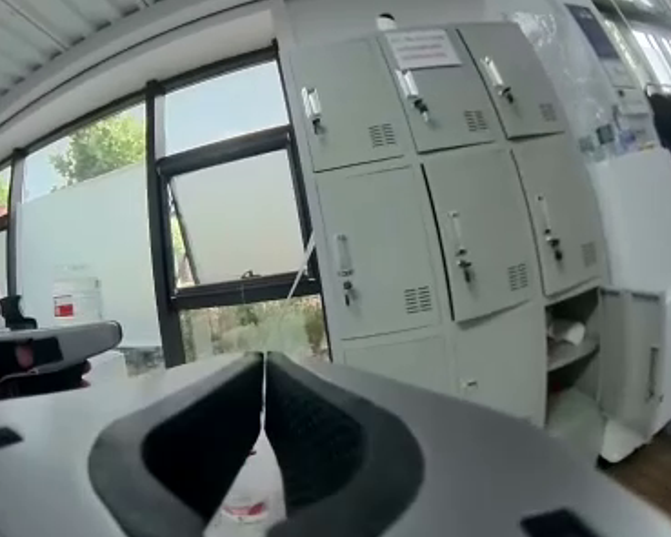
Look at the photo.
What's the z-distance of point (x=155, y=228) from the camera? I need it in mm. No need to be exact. 1349 millimeters
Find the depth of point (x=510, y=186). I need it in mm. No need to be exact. 727 millimeters
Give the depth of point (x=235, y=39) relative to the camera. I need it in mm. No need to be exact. 1231 millimeters
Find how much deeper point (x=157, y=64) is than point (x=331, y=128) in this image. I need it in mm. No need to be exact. 487 millimeters
